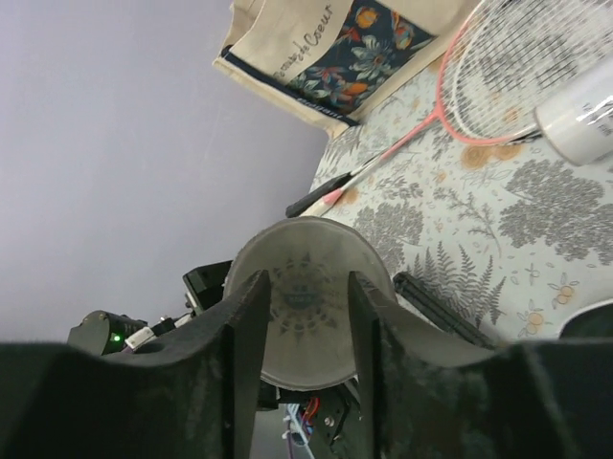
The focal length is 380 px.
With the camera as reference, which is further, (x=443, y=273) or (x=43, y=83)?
(x=43, y=83)

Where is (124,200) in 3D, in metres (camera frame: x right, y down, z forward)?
(-0.347, -0.062, 0.694)

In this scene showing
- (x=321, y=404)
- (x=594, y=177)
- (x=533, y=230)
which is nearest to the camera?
(x=594, y=177)

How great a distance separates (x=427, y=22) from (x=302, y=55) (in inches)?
6.69

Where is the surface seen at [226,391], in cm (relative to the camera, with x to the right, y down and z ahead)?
(-2.0, 3.8, 9.0)

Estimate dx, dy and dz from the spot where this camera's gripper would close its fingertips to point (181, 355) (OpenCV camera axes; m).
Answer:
(-0.022, 0.003, -0.079)

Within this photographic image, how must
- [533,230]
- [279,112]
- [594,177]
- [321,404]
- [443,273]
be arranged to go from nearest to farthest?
[594,177] → [533,230] → [443,273] → [321,404] → [279,112]

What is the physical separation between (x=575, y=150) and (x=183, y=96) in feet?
2.015

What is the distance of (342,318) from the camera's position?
15.8 cm

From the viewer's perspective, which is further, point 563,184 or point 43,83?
point 43,83

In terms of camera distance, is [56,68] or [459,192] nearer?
[459,192]

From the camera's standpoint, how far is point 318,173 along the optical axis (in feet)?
2.522

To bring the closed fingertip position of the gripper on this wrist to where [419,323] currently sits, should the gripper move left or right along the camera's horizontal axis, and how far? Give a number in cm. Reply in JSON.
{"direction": "right", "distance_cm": 2.8}

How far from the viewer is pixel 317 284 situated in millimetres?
158

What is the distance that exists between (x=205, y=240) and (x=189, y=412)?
2.442 ft

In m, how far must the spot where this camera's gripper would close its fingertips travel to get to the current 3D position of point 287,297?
0.014

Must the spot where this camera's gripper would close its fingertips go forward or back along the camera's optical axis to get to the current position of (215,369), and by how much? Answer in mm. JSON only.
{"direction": "back", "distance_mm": 68}

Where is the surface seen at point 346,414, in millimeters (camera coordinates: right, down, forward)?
(50, 251, 517)

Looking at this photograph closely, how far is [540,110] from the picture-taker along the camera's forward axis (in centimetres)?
31.2

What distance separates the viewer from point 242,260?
151 millimetres

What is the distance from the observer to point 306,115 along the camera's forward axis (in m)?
0.695

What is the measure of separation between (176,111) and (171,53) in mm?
98

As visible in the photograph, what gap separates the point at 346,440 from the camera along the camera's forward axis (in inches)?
19.90

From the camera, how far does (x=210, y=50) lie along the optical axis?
2.210ft

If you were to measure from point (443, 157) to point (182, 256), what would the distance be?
54.4 cm

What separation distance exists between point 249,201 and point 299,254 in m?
0.653

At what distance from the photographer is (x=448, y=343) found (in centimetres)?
7.7
